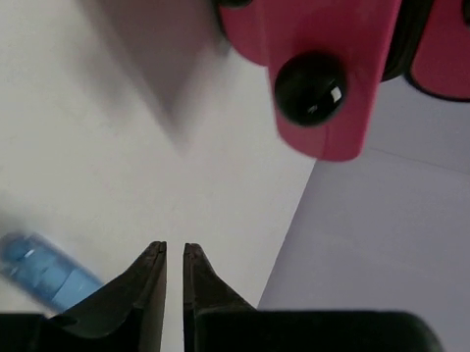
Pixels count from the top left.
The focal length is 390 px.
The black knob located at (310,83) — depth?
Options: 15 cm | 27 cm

15 cm

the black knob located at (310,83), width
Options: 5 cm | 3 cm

3 cm

